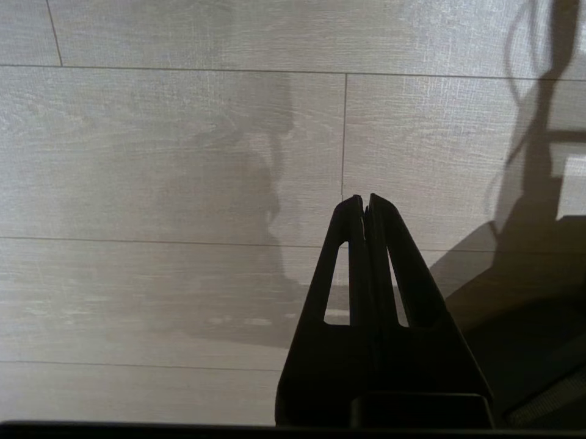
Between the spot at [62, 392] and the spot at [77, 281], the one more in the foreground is the spot at [77, 281].
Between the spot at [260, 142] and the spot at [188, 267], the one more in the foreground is the spot at [260, 142].
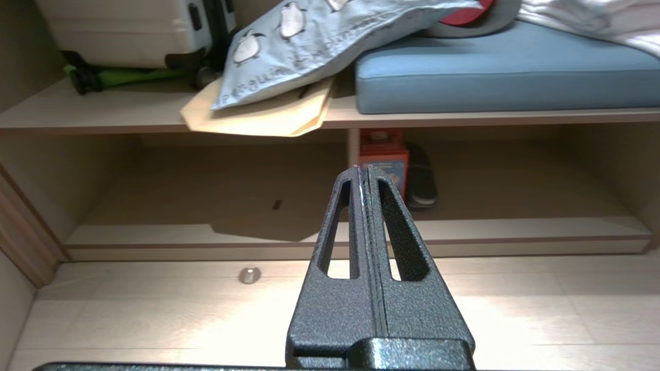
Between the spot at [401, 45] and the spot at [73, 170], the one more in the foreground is the spot at [401, 45].
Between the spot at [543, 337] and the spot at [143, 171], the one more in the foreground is the spot at [543, 337].
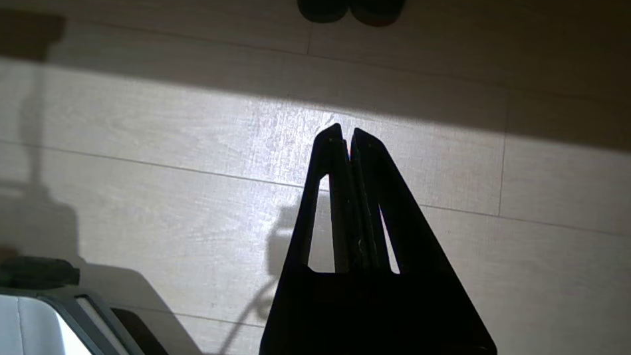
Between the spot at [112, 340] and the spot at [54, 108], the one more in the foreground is the spot at [112, 340].
